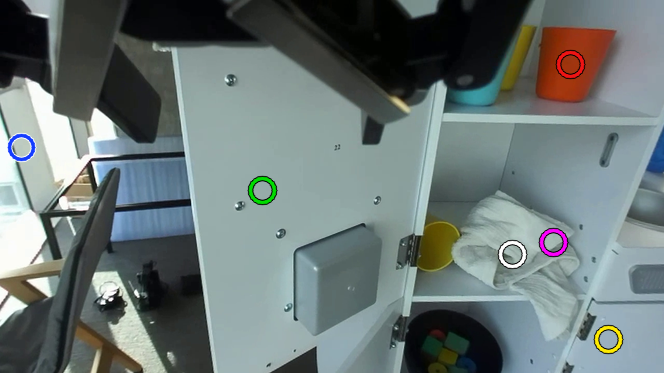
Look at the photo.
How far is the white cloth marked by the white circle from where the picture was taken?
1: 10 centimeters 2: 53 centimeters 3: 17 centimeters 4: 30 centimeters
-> 2
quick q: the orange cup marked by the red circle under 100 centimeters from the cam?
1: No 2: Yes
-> 2
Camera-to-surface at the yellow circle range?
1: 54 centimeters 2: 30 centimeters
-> 1
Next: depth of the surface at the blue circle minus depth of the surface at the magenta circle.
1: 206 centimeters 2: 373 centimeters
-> 1
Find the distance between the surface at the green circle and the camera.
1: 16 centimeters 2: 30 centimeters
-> 2
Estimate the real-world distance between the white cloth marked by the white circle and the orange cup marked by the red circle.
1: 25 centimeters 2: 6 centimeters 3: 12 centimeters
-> 1
